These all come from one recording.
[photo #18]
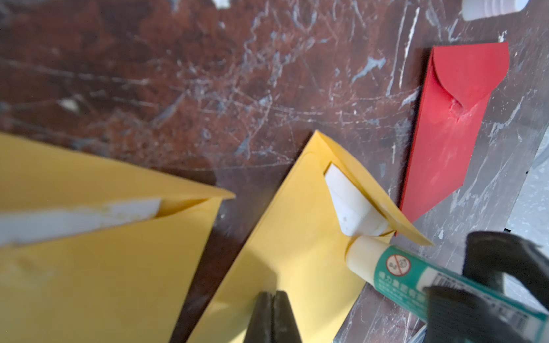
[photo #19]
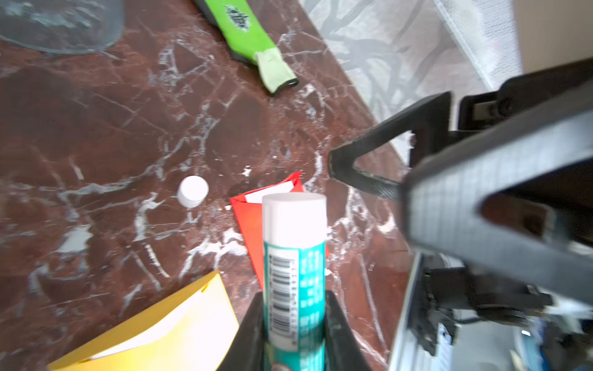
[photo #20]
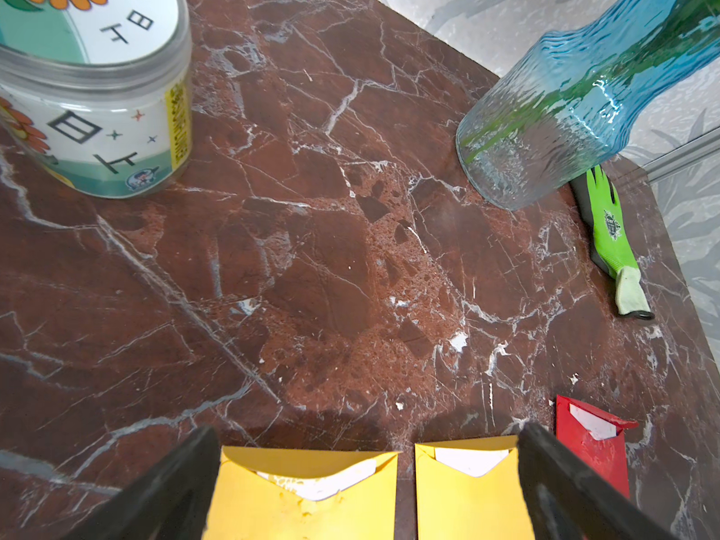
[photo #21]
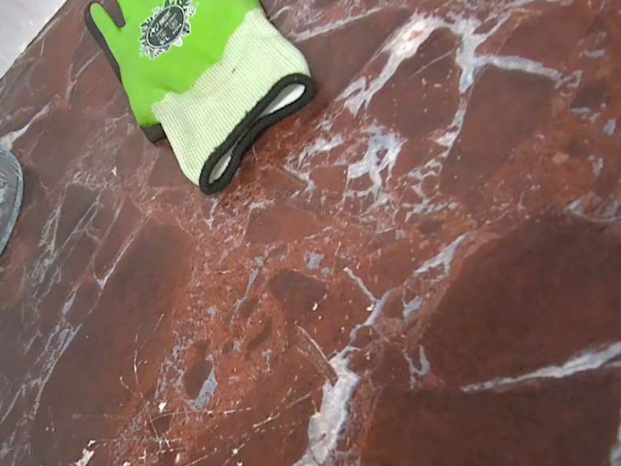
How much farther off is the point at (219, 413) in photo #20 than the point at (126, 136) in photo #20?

1.0 inches

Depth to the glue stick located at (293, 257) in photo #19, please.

2.6 inches

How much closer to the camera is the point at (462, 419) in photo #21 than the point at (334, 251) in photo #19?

5.1 inches

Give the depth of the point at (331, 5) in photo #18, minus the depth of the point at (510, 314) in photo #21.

-4.1 inches

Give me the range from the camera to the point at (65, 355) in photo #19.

5.3 inches

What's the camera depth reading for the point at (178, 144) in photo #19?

8.8 inches

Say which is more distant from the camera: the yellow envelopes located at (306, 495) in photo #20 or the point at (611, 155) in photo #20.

The point at (611, 155) in photo #20

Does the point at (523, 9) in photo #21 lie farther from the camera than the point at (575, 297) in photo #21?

Yep

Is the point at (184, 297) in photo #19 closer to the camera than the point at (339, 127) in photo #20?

Yep

